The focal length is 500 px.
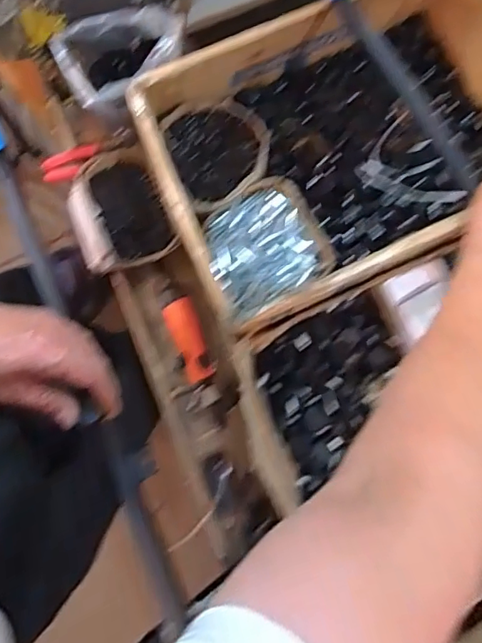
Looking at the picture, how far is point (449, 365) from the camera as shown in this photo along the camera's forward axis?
0.37 meters

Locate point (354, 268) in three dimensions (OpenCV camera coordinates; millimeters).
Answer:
(134, -74, 607)

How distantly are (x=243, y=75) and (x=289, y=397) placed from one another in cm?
46.7

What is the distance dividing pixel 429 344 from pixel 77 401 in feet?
1.01

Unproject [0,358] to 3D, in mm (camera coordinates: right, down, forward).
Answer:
(-207, 21, 457)

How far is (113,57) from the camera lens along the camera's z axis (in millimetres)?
740

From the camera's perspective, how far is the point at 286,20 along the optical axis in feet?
1.95

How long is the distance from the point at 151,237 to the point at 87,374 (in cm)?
32.3

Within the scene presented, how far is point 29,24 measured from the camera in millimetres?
610

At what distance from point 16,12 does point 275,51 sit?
37.6 cm

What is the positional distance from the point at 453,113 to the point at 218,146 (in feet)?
1.28

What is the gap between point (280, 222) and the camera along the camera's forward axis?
713mm

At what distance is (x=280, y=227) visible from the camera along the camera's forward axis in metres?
0.71

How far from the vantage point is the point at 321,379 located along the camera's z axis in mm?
765

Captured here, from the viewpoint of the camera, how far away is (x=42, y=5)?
0.59 metres

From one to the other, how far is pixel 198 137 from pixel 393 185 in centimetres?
30.5

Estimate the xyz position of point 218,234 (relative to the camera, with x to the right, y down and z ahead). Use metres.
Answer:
(-0.032, -0.132, 0.699)

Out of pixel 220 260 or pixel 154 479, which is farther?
pixel 154 479

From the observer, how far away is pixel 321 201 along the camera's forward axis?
0.75 meters
